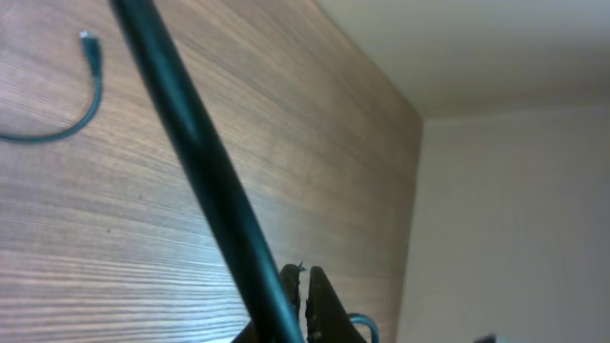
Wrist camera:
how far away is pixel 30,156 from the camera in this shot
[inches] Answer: 11.5 in.
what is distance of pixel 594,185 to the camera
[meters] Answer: 0.658 m.
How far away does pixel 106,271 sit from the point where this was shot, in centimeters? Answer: 33.7 cm.
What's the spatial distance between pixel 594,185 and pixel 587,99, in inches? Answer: 7.8 in.
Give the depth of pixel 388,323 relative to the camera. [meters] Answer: 0.797 m.
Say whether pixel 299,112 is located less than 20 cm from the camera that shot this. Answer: No.
